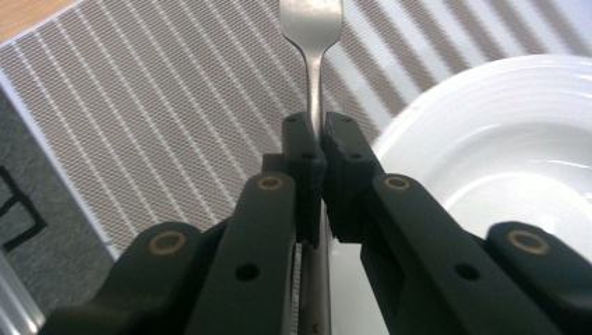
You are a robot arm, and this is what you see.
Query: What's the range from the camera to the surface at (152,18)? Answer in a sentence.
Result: Judging by eye, the surface at (152,18) is 0.164 meters from the camera.
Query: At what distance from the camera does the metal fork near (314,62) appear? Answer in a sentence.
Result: Looking through the camera, the metal fork near (314,62) is about 0.126 meters away.
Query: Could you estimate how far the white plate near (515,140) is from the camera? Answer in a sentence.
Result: The camera is separated from the white plate near (515,140) by 0.151 meters.
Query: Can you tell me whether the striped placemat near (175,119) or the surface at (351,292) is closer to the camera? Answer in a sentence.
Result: The nearer to the camera, of the striped placemat near (175,119) and the surface at (351,292), is the surface at (351,292).
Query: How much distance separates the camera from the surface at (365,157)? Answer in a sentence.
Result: The picture puts the surface at (365,157) at a depth of 0.088 meters.
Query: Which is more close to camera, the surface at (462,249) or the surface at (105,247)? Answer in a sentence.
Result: Comparing how far the surface at (462,249) and the surface at (105,247) are from the camera, the nearer is the surface at (462,249).
